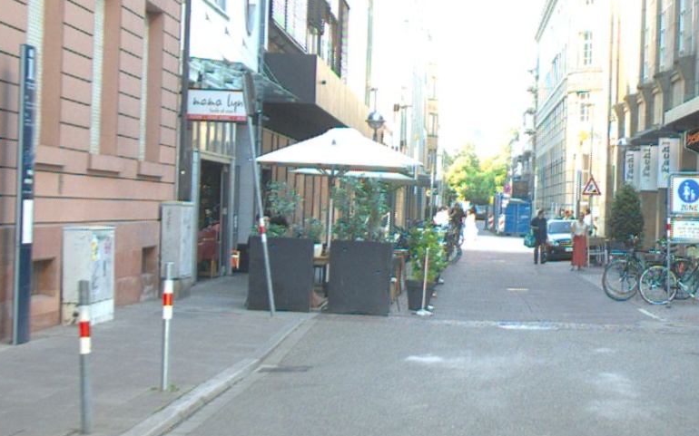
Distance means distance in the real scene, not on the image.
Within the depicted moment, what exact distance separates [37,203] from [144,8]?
17.9 ft

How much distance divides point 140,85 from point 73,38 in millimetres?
3458

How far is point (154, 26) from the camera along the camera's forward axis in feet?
72.7

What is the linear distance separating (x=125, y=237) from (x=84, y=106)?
2556 mm

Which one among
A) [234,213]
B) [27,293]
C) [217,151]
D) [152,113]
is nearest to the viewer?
[27,293]

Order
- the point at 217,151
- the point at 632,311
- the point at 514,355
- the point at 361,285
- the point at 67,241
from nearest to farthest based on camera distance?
the point at 514,355 < the point at 67,241 < the point at 361,285 < the point at 632,311 < the point at 217,151

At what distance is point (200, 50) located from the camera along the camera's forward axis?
25072 mm

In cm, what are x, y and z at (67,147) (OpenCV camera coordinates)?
(-321, -77, 1693)

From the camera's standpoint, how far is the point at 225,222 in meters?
28.9

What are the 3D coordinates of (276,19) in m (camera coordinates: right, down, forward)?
(-1.63, -4.24, 33.00)

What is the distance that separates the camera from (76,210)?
1743 cm

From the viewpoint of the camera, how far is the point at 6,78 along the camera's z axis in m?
14.7

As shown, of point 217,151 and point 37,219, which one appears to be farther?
point 217,151

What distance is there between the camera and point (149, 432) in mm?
9964

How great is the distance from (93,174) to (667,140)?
2797cm

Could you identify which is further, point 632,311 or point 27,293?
point 632,311

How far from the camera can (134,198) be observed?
20397 mm

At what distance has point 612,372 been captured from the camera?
14.4 meters

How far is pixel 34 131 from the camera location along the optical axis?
14.6 m

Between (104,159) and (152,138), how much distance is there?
376 cm

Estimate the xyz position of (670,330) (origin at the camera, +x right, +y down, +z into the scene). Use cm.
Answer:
(434, 145, 1961)

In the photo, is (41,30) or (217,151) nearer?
(41,30)

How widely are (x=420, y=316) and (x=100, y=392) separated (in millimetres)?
10074
